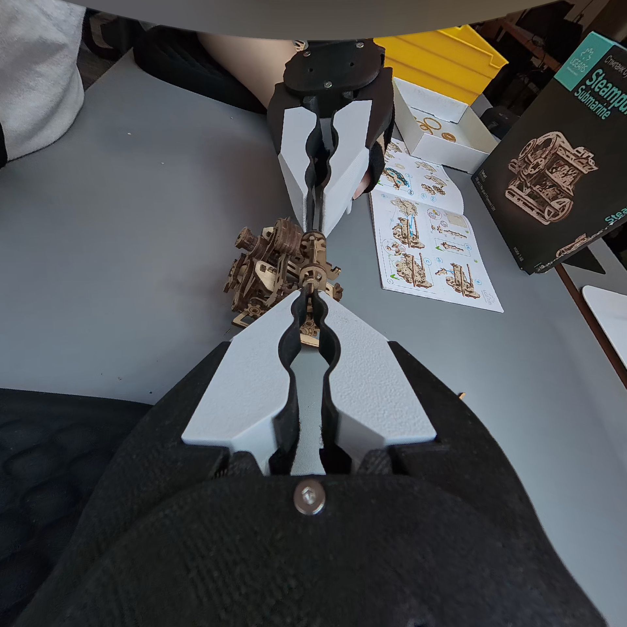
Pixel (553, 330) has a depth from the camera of 28.7 centimetres.
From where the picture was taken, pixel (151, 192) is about 22.3 centimetres away.
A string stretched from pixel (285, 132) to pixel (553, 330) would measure 33.2 centimetres.
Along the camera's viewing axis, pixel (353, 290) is 23.3 centimetres out.
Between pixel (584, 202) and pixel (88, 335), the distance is 44.7 centimetres.
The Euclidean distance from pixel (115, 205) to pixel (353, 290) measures 20.3 centimetres.
